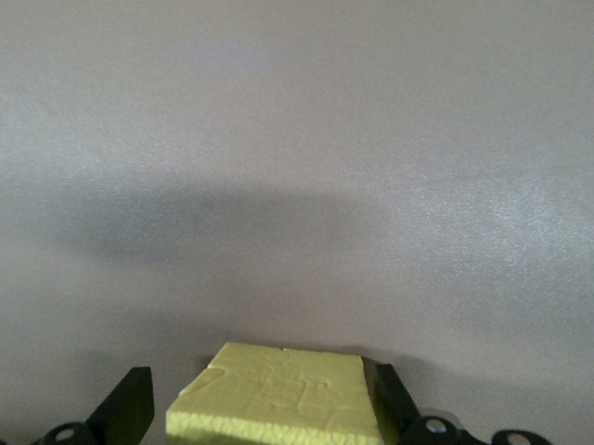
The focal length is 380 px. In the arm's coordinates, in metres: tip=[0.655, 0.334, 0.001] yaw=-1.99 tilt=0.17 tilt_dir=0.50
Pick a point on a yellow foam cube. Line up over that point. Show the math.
Yellow foam cube: pixel (268, 407)
Going straight down, the gripper lands at: (263, 370)
Offset right in the image ≈ 0.010 m
Offset up in the image ≈ 0.008 m (measured parallel to the ground, though from here the point appears below the landing spot)
Image right, in the arm's axes = (cos(yaw), sin(yaw)) = (cos(-1.99), sin(-1.99)) = (-0.407, -0.913)
Image up, in the arm's axes = (-sin(yaw), cos(yaw)) = (0.913, -0.407)
Move = offset right × image right + offset up × image up = 0.010 × (-0.407, -0.913) + 0.008 × (0.913, -0.407) = (0.003, -0.012) m
Target = tip + move = (0.655, 0.334) + (0.003, -0.012) = (0.658, 0.322) m
Length of the move = √(0.003² + (-0.012)²) = 0.012 m
Lined up before the move (within 0.02 m)? 0.012 < 0.02, so yes
